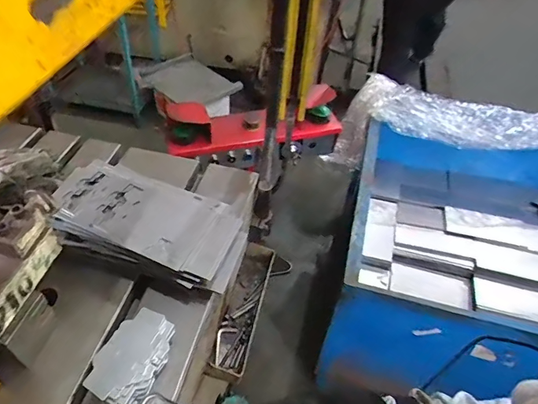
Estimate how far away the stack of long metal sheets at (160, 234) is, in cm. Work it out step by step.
Opposite edges: (53, 194), (236, 260)
True size: about 32.1 cm
Size in pixels = sqrt((236 - 53)^2 + (260 - 194)^2) = 195 px
Focal length: about 410 px
Depth = focal length * true size / size in pixels = 410 * 32.1 / 195 = 67.5 cm
